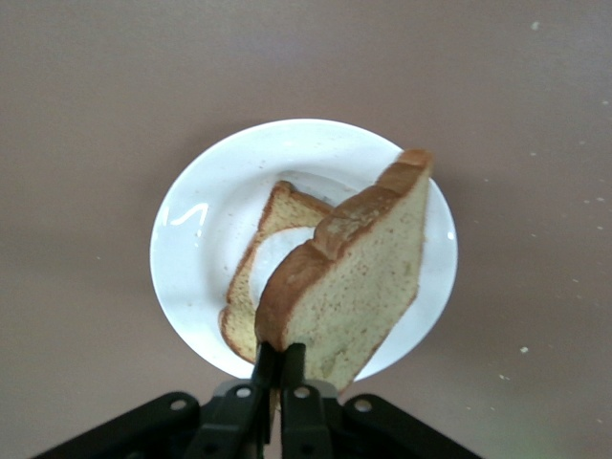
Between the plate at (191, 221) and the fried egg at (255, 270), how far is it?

5.8 cm.

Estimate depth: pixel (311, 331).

15.3 cm.

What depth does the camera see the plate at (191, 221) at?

26.0 cm.

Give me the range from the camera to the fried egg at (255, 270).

27.3 cm.

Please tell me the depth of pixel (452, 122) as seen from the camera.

26.6 cm.

